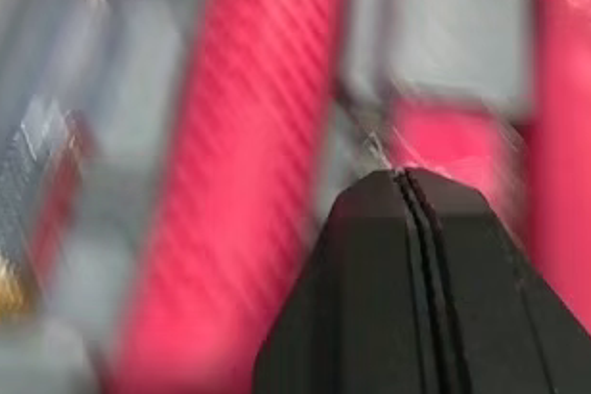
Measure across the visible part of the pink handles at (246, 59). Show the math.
Physical size ≈ 2.2 cm
Edges: (194, 46), (333, 83)
Apparent size = √((333 − 194)² + (83 − 46)²) = 144 px
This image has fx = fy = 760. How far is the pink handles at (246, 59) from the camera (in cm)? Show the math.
Distance from the camera = focal length × physical size / apparent size = 760 × 2.2 / 144 = 11.6 cm
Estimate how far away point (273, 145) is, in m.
0.11
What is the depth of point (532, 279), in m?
0.07
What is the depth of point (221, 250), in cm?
9.9
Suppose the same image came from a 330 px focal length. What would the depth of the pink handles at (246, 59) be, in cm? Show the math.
Distance from the camera = focal length × physical size / apparent size = 330 × 2.2 / 144 = 5.0 cm
